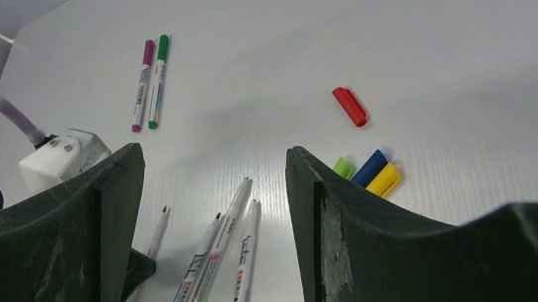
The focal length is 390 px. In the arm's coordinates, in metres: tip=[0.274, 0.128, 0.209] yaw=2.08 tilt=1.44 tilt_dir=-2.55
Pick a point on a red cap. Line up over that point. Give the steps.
Red cap: at (344, 95)
Spot straight below the gripper: (373, 241)
Error right in the picture ≈ 0.000 m
Error up in the picture ≈ 0.125 m
Picture right, in the arm's axes = (cos(yaw), sin(yaw)) = (cos(2.08), sin(2.08)) = (-0.487, 0.873)
Picture up, in the arm's axes = (-sin(yaw), cos(yaw)) = (-0.873, -0.487)
Move = error right × picture right + error up × picture up = 0.000 × (-0.487, 0.873) + 0.125 × (-0.873, -0.487) = (-0.109, -0.061) m
Goal = tip + move = (0.274, 0.128) + (-0.109, -0.061) = (0.165, 0.067) m
Distance to move = √((-0.109)² + (-0.061)²) = 0.125 m
Already lined up (within 0.02 m)? 0.125 ≥ 0.02, so no
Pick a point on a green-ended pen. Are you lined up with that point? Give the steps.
Green-ended pen: at (164, 42)
Spot straight below the gripper: (373, 241)
Error right in the picture ≈ -0.228 m
Error up in the picture ≈ 0.287 m
Picture right, in the arm's axes = (cos(yaw), sin(yaw)) = (cos(2.08), sin(2.08)) = (-0.487, 0.873)
Picture up, in the arm's axes = (-sin(yaw), cos(yaw)) = (-0.873, -0.487)
Move = error right × picture right + error up × picture up = -0.228 × (-0.487, 0.873) + 0.287 × (-0.873, -0.487) = (-0.140, -0.339) m
Goal = tip + move = (0.274, 0.128) + (-0.140, -0.339) = (0.134, -0.211) m
Distance to move = √((-0.140)² + (-0.339)²) = 0.367 m
Lined up (within 0.02 m)? 0.367 ≥ 0.02, so no
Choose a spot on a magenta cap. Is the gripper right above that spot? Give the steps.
Magenta cap: at (148, 54)
Spot straight below the gripper: (373, 241)
Error right in the picture ≈ -0.257 m
Error up in the picture ≈ 0.280 m
Picture right, in the arm's axes = (cos(yaw), sin(yaw)) = (cos(2.08), sin(2.08)) = (-0.487, 0.873)
Picture up, in the arm's axes = (-sin(yaw), cos(yaw)) = (-0.873, -0.487)
Move = error right × picture right + error up × picture up = -0.257 × (-0.487, 0.873) + 0.280 × (-0.873, -0.487) = (-0.119, -0.361) m
Goal = tip + move = (0.274, 0.128) + (-0.119, -0.361) = (0.155, -0.233) m
Distance to move = √((-0.119)² + (-0.361)²) = 0.380 m
Lined up (within 0.02 m)? 0.380 ≥ 0.02, so no
